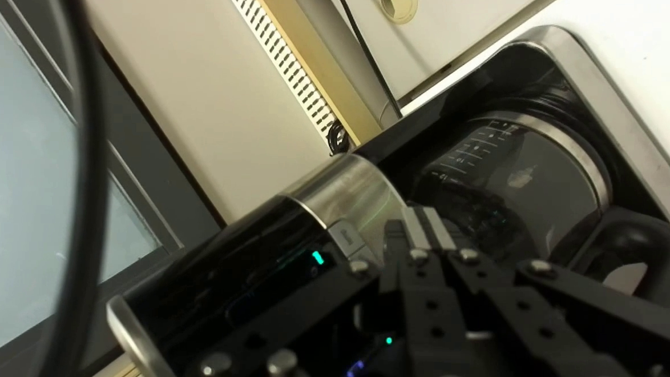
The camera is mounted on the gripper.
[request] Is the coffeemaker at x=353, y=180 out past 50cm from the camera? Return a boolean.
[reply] false
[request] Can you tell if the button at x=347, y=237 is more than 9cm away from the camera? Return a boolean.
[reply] true
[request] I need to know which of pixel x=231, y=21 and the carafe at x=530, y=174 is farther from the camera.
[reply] pixel x=231, y=21
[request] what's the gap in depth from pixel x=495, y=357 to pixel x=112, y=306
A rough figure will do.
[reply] 8cm
